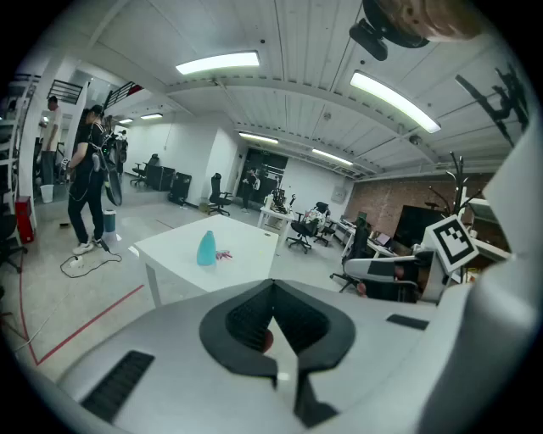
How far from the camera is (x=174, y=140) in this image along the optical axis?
3.29 meters

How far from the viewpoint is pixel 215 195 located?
3473mm

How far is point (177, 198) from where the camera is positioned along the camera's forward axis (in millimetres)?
3430

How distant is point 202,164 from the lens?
335.2 cm

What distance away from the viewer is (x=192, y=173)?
342.2cm

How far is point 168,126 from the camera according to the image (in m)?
3.21

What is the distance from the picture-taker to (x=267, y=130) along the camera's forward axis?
3.68 meters

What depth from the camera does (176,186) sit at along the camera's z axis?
3.39m

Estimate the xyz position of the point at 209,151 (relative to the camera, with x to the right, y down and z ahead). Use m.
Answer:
(-1.760, -1.905, 3.274)

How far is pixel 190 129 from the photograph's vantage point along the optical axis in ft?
10.44
